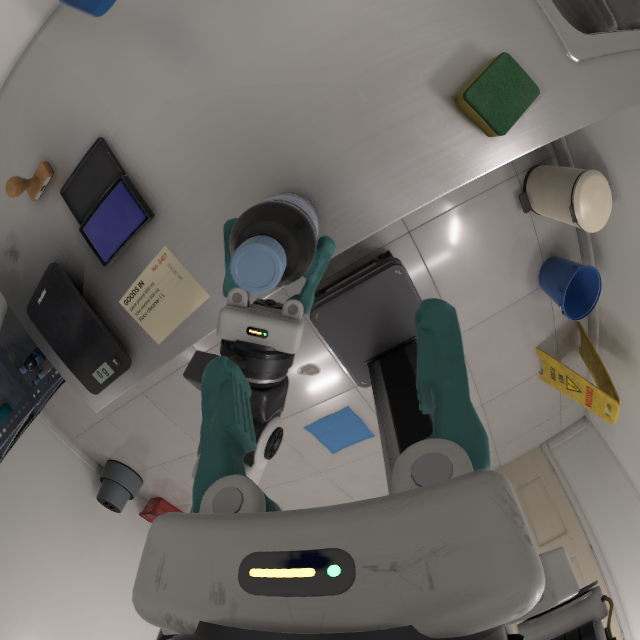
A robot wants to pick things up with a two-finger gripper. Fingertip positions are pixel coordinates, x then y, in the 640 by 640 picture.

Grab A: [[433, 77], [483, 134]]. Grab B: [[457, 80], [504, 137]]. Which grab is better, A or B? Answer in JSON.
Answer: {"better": "B", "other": "finger_hits_object"}

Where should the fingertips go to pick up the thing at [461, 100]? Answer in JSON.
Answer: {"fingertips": [[467, 68], [518, 123]]}

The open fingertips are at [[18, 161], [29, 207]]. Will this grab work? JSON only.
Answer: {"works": true}

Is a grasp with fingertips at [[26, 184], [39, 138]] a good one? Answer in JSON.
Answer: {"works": false, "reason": "finger_hits_object"}

